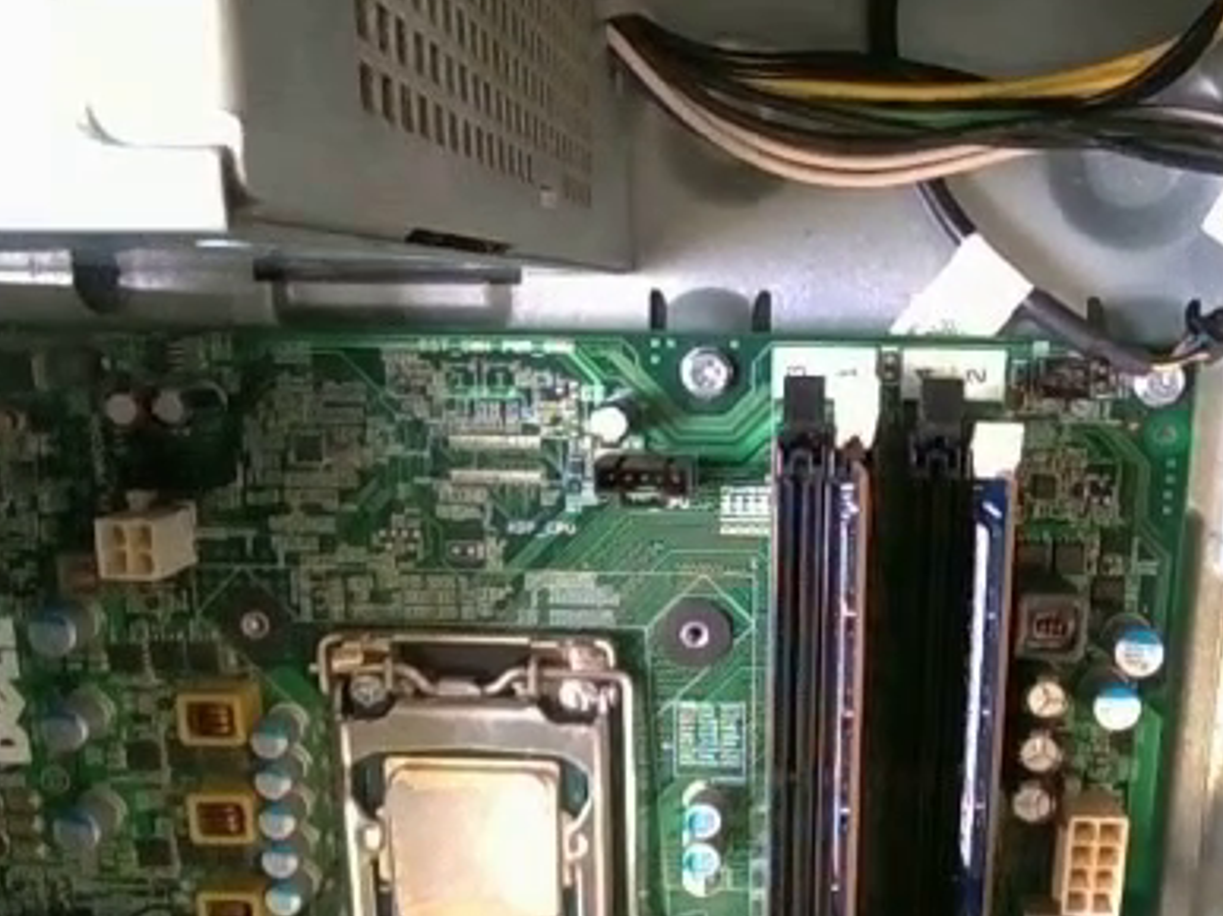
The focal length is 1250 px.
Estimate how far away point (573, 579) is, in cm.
20.9
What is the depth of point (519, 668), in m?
0.210
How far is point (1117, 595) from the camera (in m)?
0.207
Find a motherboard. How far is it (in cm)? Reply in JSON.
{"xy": [298, 743], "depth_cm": 21.5}
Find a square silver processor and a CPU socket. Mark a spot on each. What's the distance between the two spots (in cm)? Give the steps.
Square silver processor: pixel (475, 822), depth ≈ 21.4 cm
CPU socket: pixel (488, 747), depth ≈ 21.1 cm
Offset across the image ≈ 1.4 cm
Depth offset = 21.4 - 21.1 = 0.3 cm
Total distance = sqrt(offset across the image^2 + depth offset^2) = sqrt(1.4^2 + 0.3^2) = 1.4 cm
